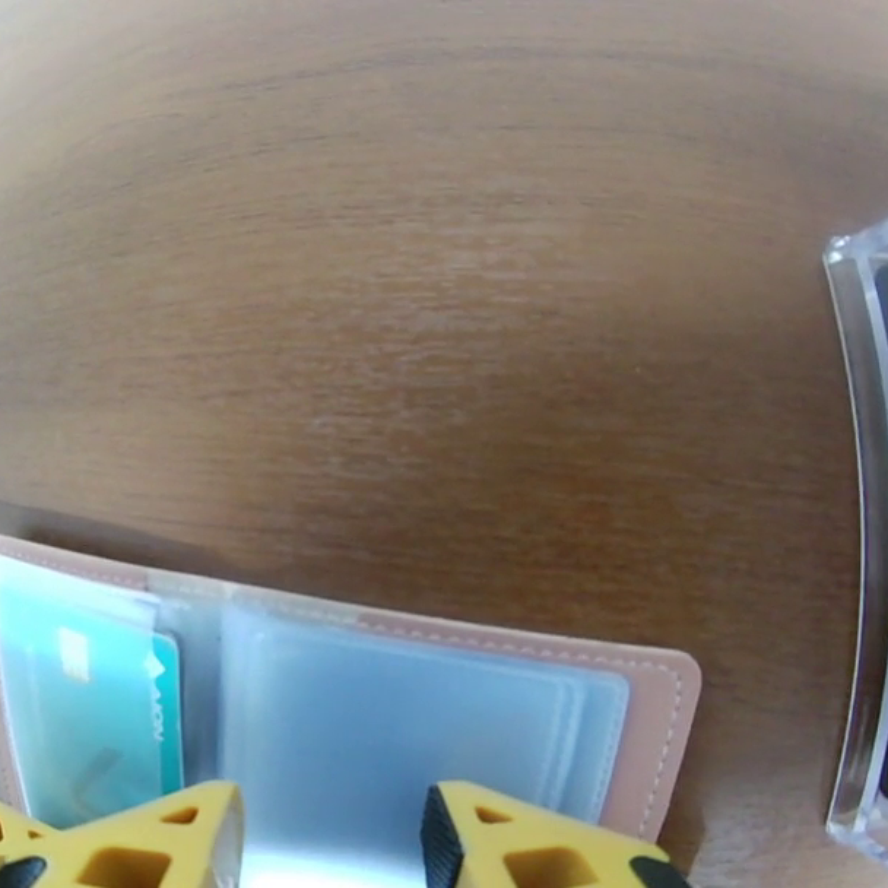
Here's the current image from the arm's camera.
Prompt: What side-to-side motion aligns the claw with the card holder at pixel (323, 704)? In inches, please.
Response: 0.3 inches to the left

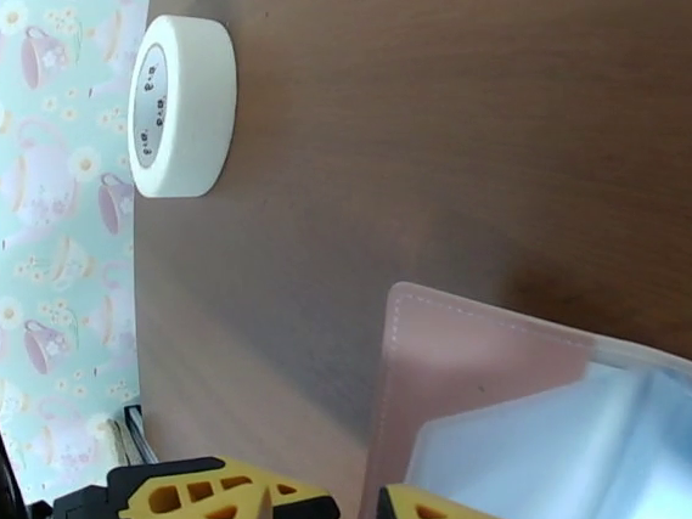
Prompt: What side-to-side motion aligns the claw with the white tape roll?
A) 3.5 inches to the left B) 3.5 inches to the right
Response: A)

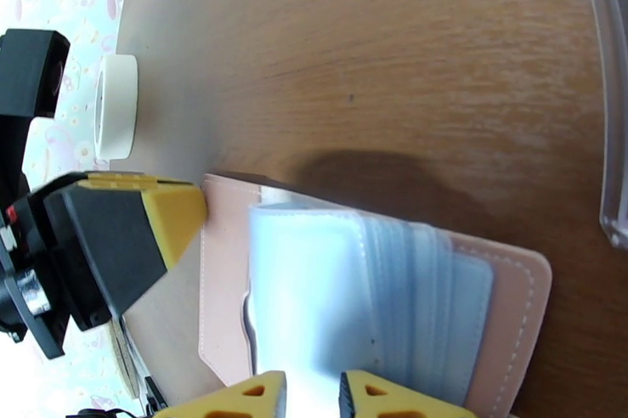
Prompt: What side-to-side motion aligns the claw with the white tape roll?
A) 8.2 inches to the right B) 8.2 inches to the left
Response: B)

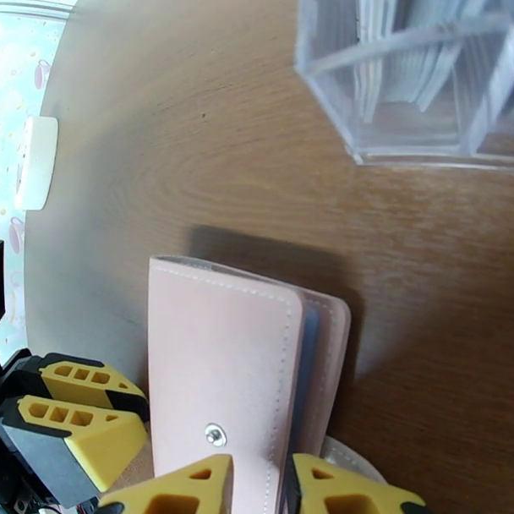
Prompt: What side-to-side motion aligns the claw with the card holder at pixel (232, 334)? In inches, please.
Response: 0.5 inches to the left

